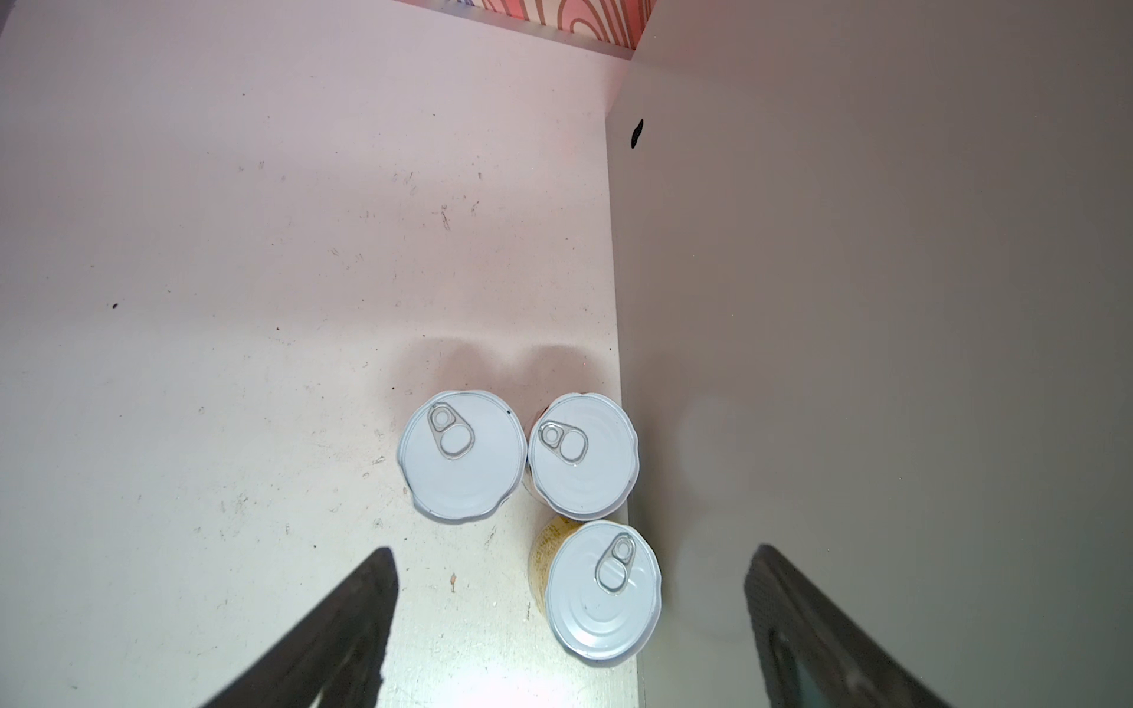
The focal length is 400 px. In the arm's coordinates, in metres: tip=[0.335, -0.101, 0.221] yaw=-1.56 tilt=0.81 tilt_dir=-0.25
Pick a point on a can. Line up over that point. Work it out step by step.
Can: at (462, 448)
Going straight down, the gripper lands at: (488, 513)
Error right in the picture ≈ -0.024 m
Error up in the picture ≈ 0.038 m
Picture right, in the arm's axes = (cos(yaw), sin(yaw)) = (cos(-1.56), sin(-1.56)) = (0.011, -1.000)
Picture up, in the arm's axes = (-sin(yaw), cos(yaw)) = (1.000, 0.011)
Move = error right × picture right + error up × picture up = -0.024 × (0.011, -1.000) + 0.038 × (1.000, 0.011) = (0.038, 0.024) m
Target = tip + move = (0.335, -0.101) + (0.038, 0.024) = (0.373, -0.077) m
Distance to move = √(0.038² + 0.024²) = 0.045 m
Already lined up (within 0.02 m)? 0.045 ≥ 0.02, so no
